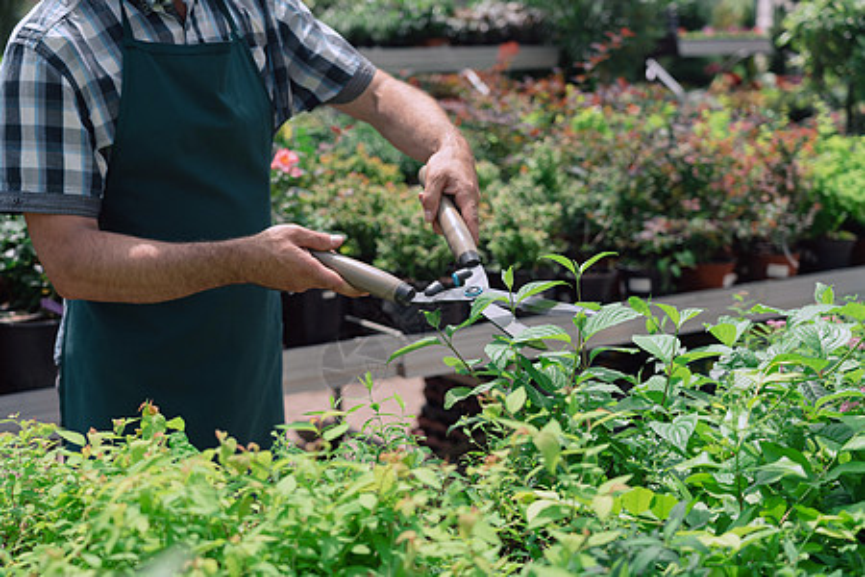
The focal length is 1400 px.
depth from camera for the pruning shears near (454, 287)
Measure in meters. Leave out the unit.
1.845

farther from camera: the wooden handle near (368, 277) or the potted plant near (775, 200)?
potted plant

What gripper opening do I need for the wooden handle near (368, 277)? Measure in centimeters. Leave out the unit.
3.0

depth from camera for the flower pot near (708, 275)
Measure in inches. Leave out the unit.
137.2

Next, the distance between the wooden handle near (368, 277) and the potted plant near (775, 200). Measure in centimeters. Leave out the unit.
218.2

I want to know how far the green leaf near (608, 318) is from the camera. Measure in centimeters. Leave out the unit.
145.0

